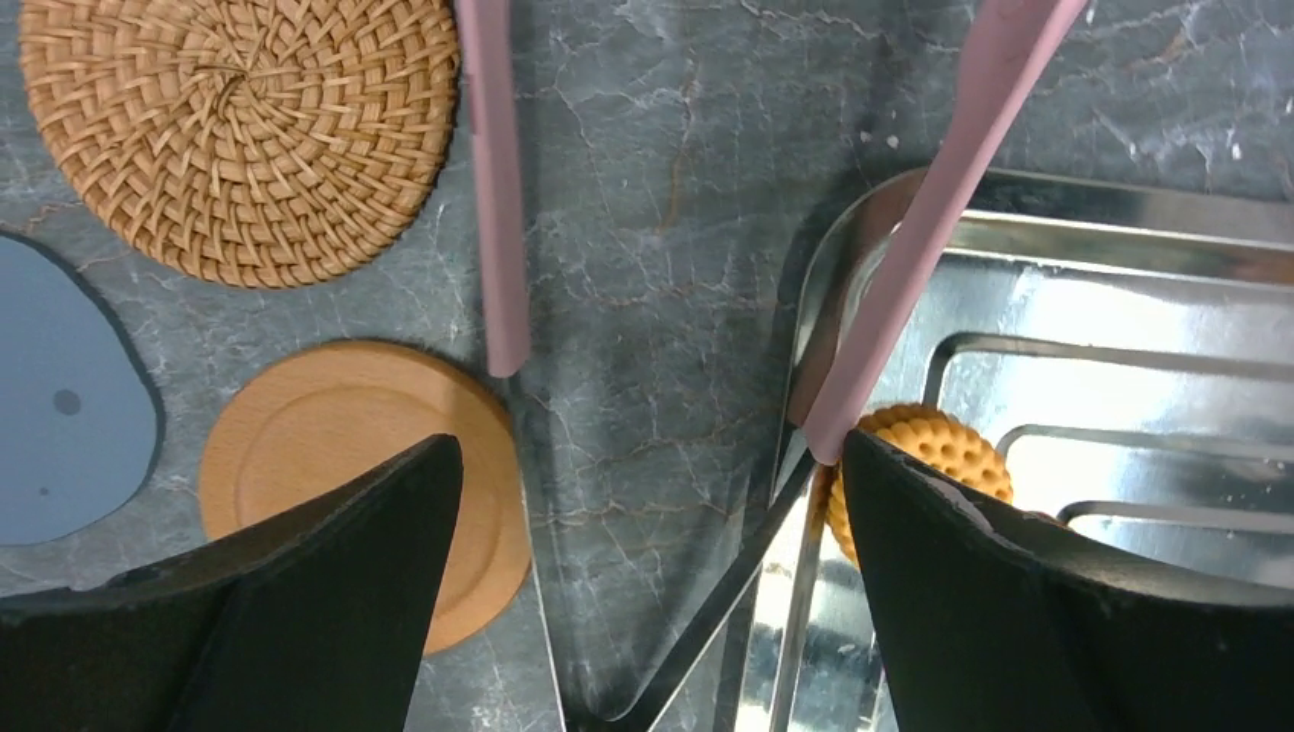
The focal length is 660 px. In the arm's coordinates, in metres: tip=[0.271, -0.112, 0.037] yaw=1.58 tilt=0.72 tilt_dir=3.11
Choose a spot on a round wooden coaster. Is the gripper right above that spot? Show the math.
Round wooden coaster: pixel (357, 397)
Where the gripper would land: (646, 419)
Error right in the picture ≈ -0.075 m
Error up in the picture ≈ 0.009 m
Picture right, in the arm's axes = (cos(yaw), sin(yaw)) = (cos(1.58), sin(1.58)) = (-0.009, 1.000)
Picture up, in the arm's axes = (-sin(yaw), cos(yaw)) = (-1.000, -0.009)
Move = error right × picture right + error up × picture up = -0.075 × (-0.009, 1.000) + 0.009 × (-1.000, -0.009) = (-0.008, -0.075) m
Goal = tip + move = (0.271, -0.112) + (-0.008, -0.075) = (0.263, -0.187) m
Length of the move = √((-0.008)² + (-0.075)²) = 0.075 m
Lined up (within 0.02 m)? 0.075 ≥ 0.02, so no
